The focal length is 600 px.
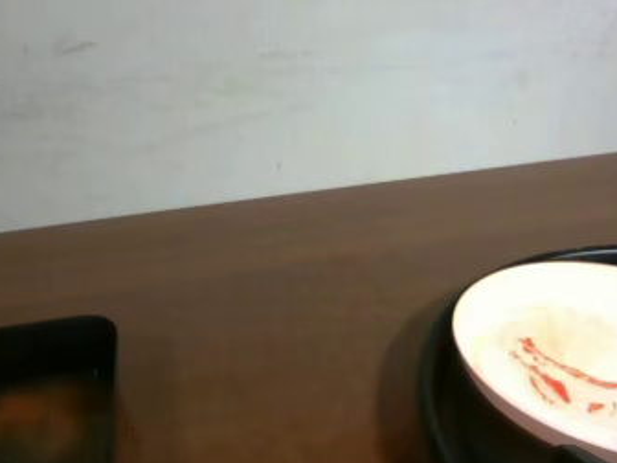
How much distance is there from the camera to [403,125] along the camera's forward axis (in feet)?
2.138

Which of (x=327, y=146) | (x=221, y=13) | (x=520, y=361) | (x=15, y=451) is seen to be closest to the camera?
(x=15, y=451)

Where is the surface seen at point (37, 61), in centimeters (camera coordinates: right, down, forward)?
(-24.5, -15.4, 52.9)

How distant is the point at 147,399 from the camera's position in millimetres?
358

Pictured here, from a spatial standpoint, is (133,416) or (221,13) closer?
(133,416)

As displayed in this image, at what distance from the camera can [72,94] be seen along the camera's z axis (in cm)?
54.9

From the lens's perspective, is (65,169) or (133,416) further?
(65,169)

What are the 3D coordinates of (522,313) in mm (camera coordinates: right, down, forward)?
(148, 57, 425)

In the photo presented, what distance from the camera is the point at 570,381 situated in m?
0.366

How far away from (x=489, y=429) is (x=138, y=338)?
0.787ft

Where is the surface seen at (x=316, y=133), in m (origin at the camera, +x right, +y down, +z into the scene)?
(0.007, -0.101, 0.630)

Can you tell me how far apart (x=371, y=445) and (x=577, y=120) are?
0.522 m

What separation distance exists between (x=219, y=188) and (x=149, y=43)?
0.158 m

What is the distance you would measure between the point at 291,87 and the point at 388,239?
0.183m

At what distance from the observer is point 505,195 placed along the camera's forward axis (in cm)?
63.1

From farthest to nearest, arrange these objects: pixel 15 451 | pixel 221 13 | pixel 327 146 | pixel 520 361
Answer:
pixel 327 146
pixel 221 13
pixel 520 361
pixel 15 451

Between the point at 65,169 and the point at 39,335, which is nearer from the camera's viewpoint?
the point at 39,335

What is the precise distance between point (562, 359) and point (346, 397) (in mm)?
140

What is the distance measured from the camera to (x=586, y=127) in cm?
71.3

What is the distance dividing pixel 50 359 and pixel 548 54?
1.894 ft

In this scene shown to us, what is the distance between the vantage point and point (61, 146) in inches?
22.27

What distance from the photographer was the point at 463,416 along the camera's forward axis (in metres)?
0.340

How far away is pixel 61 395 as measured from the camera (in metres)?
0.356
